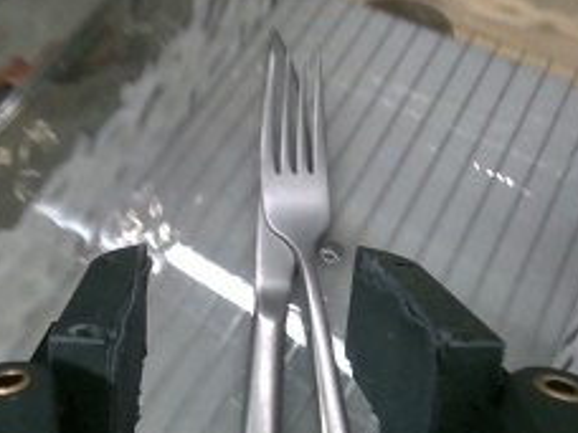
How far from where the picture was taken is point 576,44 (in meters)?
0.231

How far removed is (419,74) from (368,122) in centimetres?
3.1

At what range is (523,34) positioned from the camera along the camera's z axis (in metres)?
0.236

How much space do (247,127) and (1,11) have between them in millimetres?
98

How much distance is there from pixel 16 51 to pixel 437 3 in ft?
0.551

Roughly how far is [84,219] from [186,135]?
2.02 inches

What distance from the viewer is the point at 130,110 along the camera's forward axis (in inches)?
7.58

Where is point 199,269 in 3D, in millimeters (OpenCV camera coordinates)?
(-31, 18, 188)

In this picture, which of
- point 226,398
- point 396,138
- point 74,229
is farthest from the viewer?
point 396,138

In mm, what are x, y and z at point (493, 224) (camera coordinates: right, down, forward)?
(68, 3, 202)

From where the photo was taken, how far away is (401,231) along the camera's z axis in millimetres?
199

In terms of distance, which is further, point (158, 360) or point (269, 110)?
point (269, 110)

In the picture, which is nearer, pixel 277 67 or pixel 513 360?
pixel 513 360

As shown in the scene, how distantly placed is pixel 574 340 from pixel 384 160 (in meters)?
0.083

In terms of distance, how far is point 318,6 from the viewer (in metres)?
0.247

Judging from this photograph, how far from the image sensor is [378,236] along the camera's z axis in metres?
0.197

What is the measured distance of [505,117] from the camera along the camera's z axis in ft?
0.734

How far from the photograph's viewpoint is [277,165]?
20.7cm

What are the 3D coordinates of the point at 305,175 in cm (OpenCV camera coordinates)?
(0.5, -1.4, 20.5)

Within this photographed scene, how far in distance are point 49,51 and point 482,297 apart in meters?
0.160

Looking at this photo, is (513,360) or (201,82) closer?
(513,360)

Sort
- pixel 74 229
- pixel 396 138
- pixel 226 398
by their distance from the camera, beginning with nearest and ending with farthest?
pixel 226 398
pixel 74 229
pixel 396 138

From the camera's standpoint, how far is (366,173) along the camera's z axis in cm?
20.9
